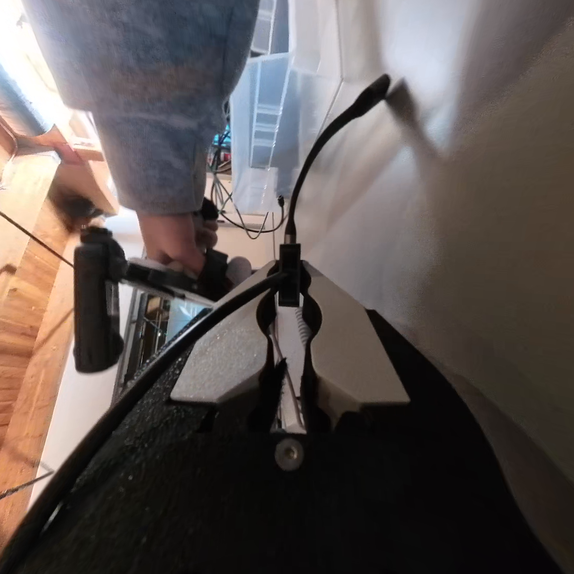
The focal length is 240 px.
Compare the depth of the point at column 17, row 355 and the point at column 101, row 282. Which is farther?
The point at column 17, row 355
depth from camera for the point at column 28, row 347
314.5 cm
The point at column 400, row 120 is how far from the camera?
14.3 cm
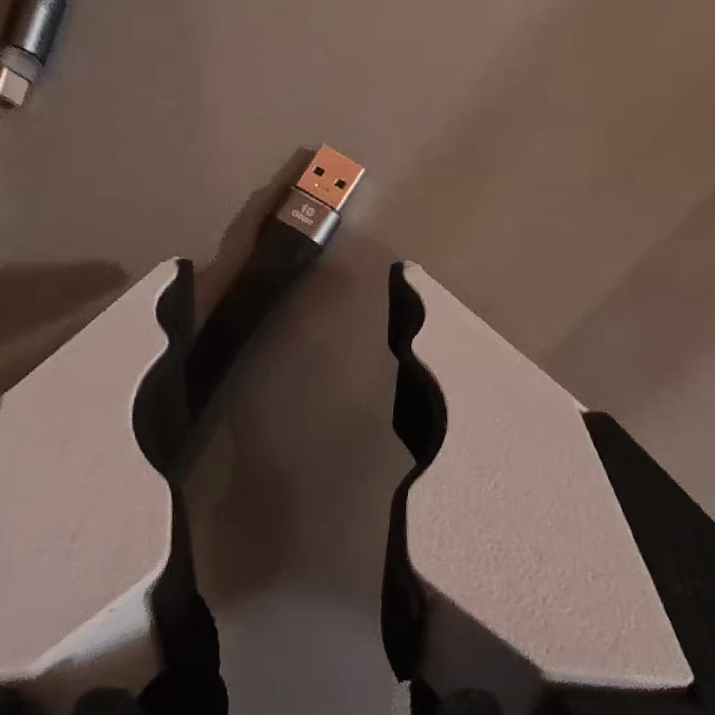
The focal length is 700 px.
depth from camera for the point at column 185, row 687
16.1 cm
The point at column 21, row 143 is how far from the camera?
17.0 cm
